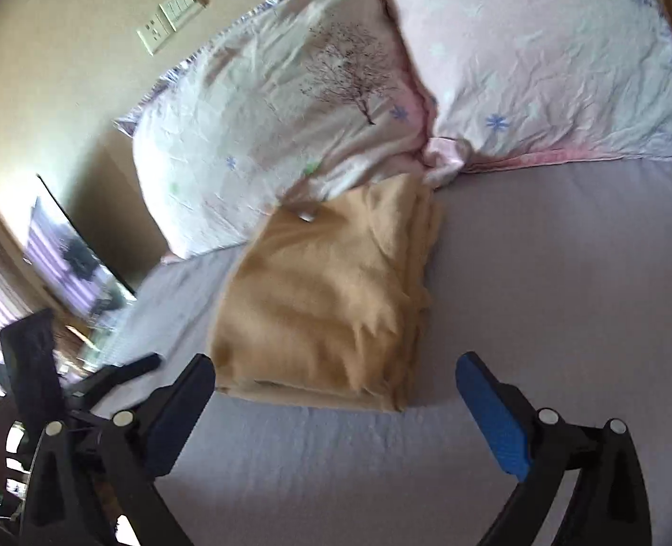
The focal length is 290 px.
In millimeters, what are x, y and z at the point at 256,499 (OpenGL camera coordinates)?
(-59, -168, -162)

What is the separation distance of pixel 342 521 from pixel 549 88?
41.6 cm

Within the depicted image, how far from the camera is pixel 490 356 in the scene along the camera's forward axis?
17.4 cm

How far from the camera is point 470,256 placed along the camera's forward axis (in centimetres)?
24.3

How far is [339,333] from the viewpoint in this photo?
189 millimetres

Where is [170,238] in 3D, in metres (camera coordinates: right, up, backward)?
(-0.338, 0.070, -0.524)

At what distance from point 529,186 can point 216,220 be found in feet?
1.43

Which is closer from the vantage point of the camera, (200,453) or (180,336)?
(200,453)

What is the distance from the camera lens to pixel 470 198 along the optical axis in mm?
301

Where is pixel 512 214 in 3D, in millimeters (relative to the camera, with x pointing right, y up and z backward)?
(178, 60, -253)

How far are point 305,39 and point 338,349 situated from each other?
1.114 feet

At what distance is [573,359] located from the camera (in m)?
0.14

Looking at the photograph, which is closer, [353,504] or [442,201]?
[353,504]

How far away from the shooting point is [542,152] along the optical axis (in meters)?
0.27

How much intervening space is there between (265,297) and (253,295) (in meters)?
0.01

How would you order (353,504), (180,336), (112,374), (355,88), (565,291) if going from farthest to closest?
(180,336), (355,88), (112,374), (565,291), (353,504)

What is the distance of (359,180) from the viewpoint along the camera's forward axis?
345 millimetres

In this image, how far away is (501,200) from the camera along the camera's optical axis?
274mm

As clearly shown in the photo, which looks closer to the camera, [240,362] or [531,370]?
[531,370]

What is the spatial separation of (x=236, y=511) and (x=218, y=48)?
0.52m

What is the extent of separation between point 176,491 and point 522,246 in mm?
392

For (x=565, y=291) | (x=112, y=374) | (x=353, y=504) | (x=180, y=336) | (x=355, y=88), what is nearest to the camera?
(x=353, y=504)

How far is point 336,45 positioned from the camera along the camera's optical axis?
269 millimetres
